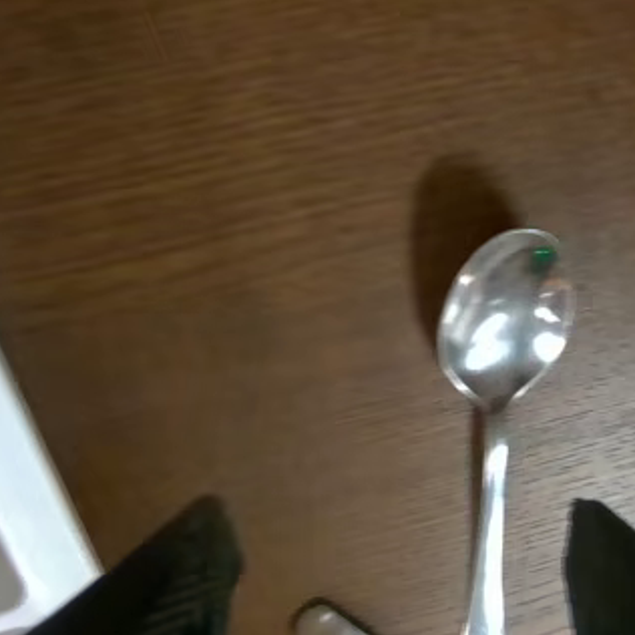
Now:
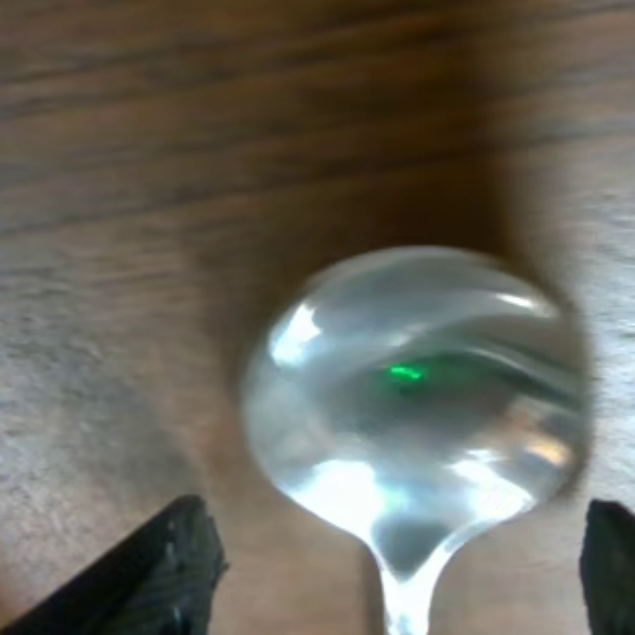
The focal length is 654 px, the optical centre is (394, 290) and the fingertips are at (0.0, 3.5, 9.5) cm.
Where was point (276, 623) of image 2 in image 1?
[426, 471]
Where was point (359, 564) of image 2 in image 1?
[472, 421]
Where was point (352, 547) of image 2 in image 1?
[470, 409]
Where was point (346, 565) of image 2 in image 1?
[465, 423]
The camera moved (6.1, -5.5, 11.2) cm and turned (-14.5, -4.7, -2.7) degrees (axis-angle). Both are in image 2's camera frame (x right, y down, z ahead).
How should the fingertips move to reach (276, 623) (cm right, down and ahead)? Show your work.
Match in image 1: (426, 471)
Lens distortion: small
Without the rotation = (426, 471) rotated by (14.5, 4.7, 2.7) degrees = (474, 304)
Shift in y = 304 − 623 = -319 px
Pixels from centre = 304 − 290 = 14 px
Depth = (focal length × move down − pixels from centre × move ahead) ÷ shift = (654 × (-5.5) − 14 × 11.2) ÷ (-319) = (-3597 − 156.8) ÷ (-319) = -3753.8 ÷ (-319) = 11.8 cm
Right of the camera = (x − centre x) × depth ÷ focal length = (276 − 394) × 11.8 ÷ 654 = -2.1 cm
Down from the camera = (y − centre y) × depth ÷ focal length = (623 − 290) × 11.8 ÷ 654 = 6.0 cm
From the fingertips = (right, down, depth) − fingertips = (-2.1, 6.0, 11.8) − (0.0, 3.5, 9.5) = (-2.1, 2.5, 2.3) cm
Would closing now pinch that exact spot? no
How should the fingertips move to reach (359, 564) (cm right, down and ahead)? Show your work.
Match in image 1: (472, 421)
Lens distortion: small
Without the rotation = (472, 421) rotated by (14.5, 4.7, 2.7) degrees = (523, 259)
Shift in y = 259 − 564 = -305 px
Pixels from centre = 259 − 290 = -31 px
Depth = (focal length × move down − pixels from centre × move ahead) ÷ shift = (654 × (-5.5) − (-31) × 11.2) ÷ (-305) = (-3597 − (-347.2)) ÷ (-305) = -3249.8 ÷ (-305) = 10.7 cm
Right of the camera = (x − centre x) × depth ÷ focal length = (359 − 394) × 10.7 ÷ 654 = -0.6 cm
Down from the camera = (y − centre y) × depth ÷ focal length = (564 − 290) × 10.7 ÷ 654 = 4.5 cm
From the fingertips = (right, down, depth) − fingertips = (-0.6, 4.5, 10.7) − (0.0, 3.5, 9.5) = (-0.6, 1.0, 1.2) cm
Would closing now pinch that exact spot? maybe
